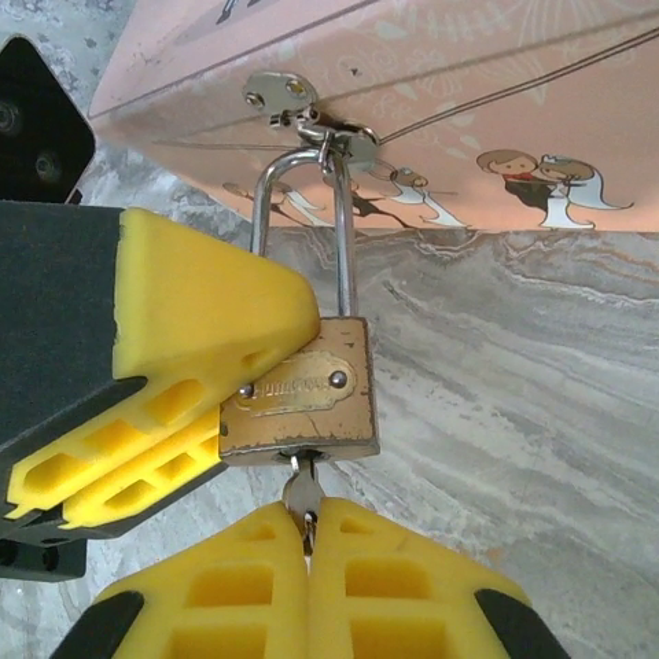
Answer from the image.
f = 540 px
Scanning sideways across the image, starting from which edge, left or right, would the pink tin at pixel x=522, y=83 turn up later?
left

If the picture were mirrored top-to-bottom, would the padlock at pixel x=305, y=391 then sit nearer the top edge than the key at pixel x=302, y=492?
no

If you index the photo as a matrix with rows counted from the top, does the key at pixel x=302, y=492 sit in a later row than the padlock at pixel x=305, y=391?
yes

